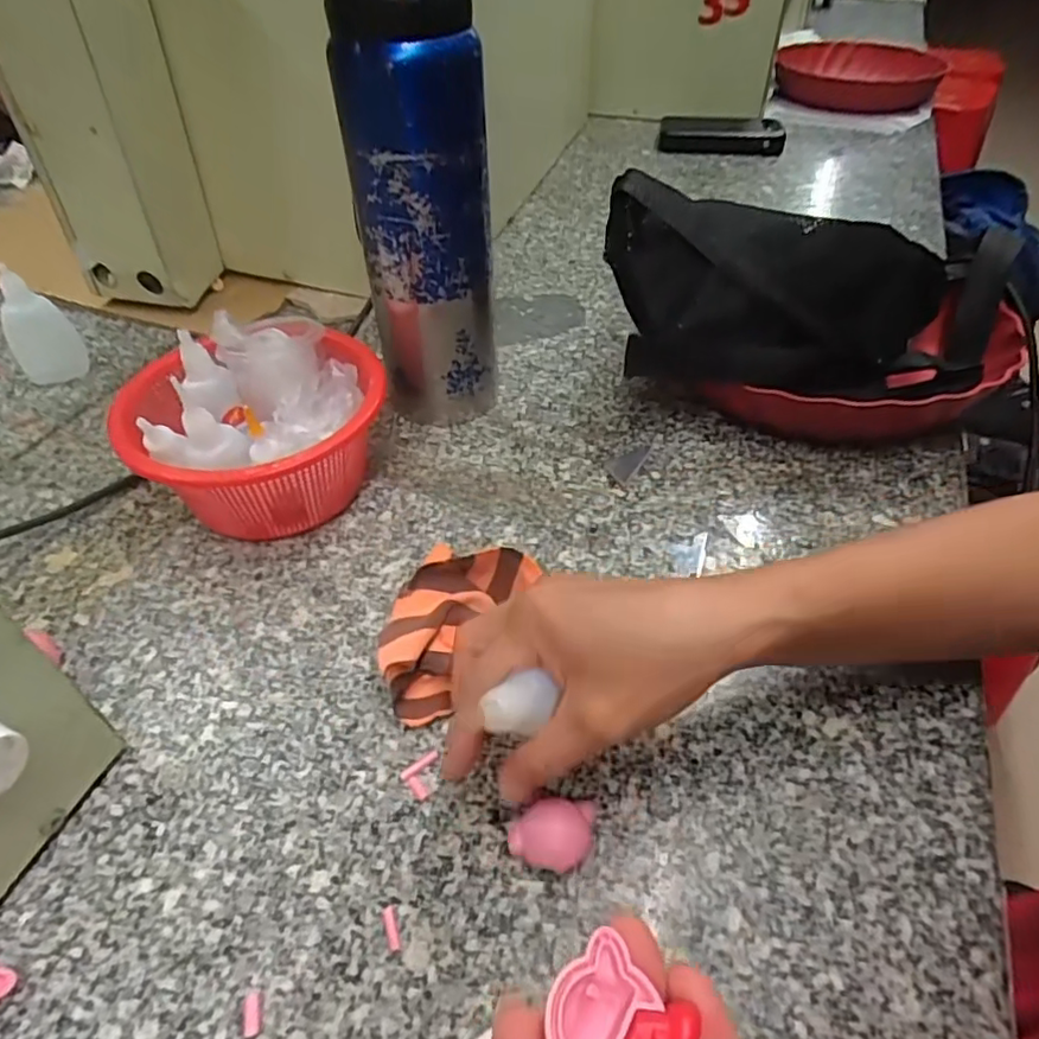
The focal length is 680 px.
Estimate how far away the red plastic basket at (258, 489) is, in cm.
40.4
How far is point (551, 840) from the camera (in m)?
0.272
